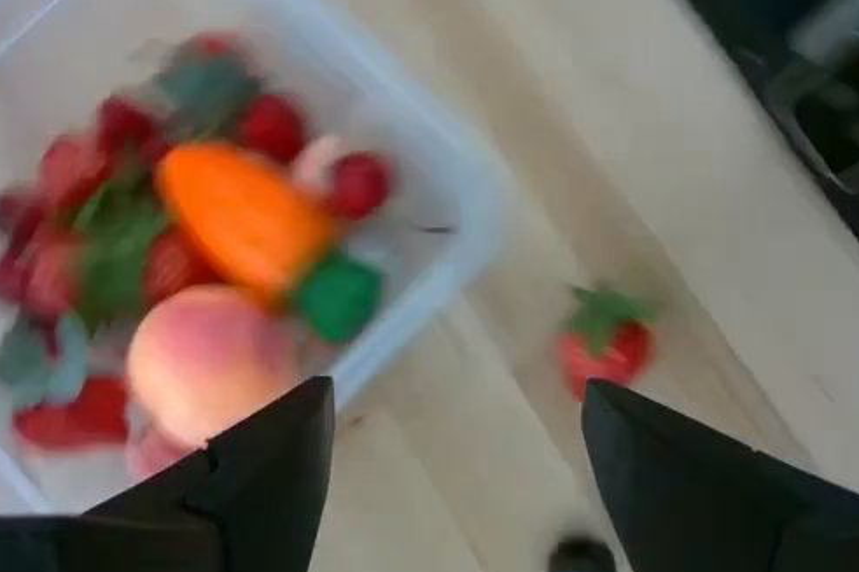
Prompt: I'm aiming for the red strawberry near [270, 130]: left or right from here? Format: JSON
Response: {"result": "left"}

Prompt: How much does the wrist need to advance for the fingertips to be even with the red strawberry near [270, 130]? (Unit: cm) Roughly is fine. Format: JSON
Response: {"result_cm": 12}

